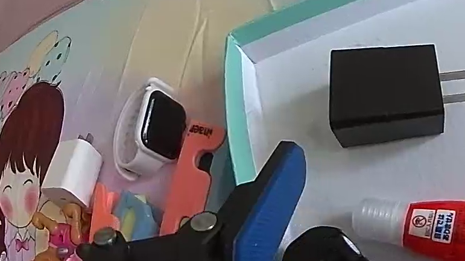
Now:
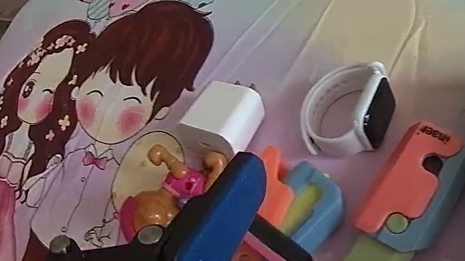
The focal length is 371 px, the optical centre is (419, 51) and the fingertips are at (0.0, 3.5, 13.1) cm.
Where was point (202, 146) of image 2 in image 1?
[61, 201]
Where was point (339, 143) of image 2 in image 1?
[138, 165]
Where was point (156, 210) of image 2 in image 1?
out of view
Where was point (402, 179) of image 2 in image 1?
[182, 183]
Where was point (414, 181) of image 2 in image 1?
[190, 182]
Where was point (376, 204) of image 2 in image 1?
[170, 213]
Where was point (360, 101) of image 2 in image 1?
[137, 121]
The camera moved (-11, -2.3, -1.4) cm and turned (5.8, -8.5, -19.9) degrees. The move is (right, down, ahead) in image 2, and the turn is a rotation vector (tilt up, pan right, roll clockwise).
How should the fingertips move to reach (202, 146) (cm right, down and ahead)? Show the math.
Same point in image 1: (61, 201)
Lens distortion: too large to triangulate
Estimated depth ≈ 18.6 cm
Right of the camera ≈ -12.7 cm
Down from the camera ≈ 5.6 cm
From the fingertips = (right, down, depth) - fingertips = (-12.7, 5.6, 18.6) - (0.0, 3.5, 13.1) = (-12.7, 2.1, 5.5) cm
Between the fingers? no
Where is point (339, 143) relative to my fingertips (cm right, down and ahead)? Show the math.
Same point in image 1: (138, 165)
Lens distortion: too large to triangulate
Estimated depth ≈ 19.4 cm
Right of the camera ≈ -4.4 cm
Down from the camera ≈ 5.0 cm
From the fingertips = (right, down, depth) - fingertips = (-4.4, 5.0, 19.4) - (0.0, 3.5, 13.1) = (-4.4, 1.5, 6.3) cm
Between the fingers? no
